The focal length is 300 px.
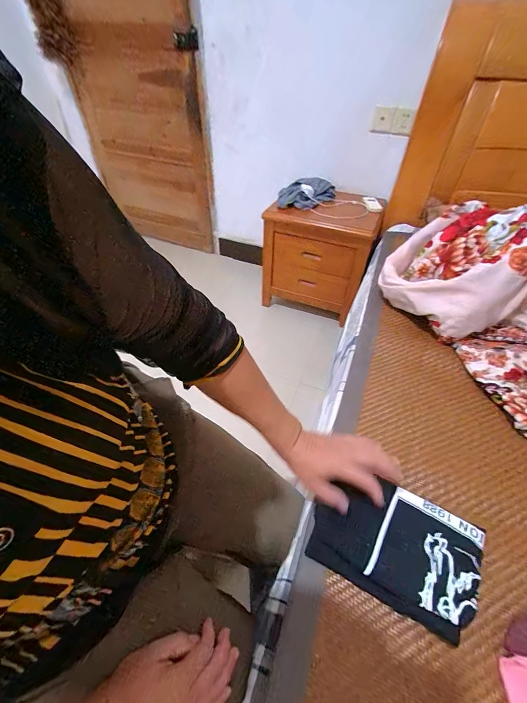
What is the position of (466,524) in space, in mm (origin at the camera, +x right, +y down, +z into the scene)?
(282, 240, 416)

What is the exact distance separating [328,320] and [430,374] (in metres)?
0.894

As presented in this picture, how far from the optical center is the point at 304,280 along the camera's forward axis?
1.461 m

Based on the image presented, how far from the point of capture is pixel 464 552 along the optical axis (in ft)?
1.283

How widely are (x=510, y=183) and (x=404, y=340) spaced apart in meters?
0.739

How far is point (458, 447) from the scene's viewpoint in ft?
1.825

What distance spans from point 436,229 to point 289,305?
2.894 ft

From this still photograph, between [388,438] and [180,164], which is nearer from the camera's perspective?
[388,438]

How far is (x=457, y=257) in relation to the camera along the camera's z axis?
745 mm

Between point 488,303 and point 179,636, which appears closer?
point 179,636

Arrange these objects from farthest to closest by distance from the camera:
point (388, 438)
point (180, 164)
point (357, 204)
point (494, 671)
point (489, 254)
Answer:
point (180, 164), point (357, 204), point (489, 254), point (388, 438), point (494, 671)

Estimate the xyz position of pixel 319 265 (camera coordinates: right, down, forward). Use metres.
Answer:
(0.257, -0.393, 1.377)

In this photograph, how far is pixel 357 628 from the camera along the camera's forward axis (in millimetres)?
383

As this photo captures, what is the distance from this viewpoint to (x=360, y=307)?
100.5 cm

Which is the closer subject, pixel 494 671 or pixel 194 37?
pixel 494 671

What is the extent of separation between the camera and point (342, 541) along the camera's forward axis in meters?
0.437

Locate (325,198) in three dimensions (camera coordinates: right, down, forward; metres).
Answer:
(0.280, -0.691, 1.360)

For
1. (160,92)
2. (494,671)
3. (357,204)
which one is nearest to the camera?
(494,671)

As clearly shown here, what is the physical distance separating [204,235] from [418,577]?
2059mm

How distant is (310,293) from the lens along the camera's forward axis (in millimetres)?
1492

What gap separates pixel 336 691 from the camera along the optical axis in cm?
34.4

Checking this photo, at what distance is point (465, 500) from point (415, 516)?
0.131 metres

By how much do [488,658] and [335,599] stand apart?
18.4 cm
